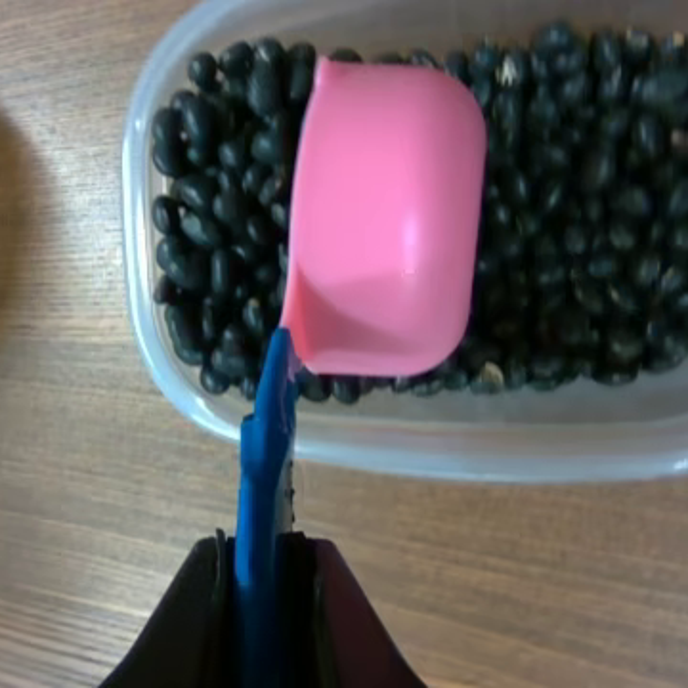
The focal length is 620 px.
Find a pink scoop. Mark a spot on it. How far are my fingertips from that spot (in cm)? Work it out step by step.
Where the fingertips would meet: pixel (267, 570), depth: about 9.5 cm
Pink scoop: pixel (387, 180), depth: about 12.4 cm
Ahead = object depth - fingertip depth = 12.4 - 9.5 = 2.9 cm
Right of the fingertips: about 2.4 cm
Down from the fingertips: about -6.7 cm
Distance = sqrt(ahead^2 + right^2 + down^2) = sqrt(2.9^2 + 2.4^2 + (-6.7)^2) = 7.7 cm
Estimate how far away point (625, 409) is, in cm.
14.7
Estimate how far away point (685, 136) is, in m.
0.149
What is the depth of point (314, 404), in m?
0.163
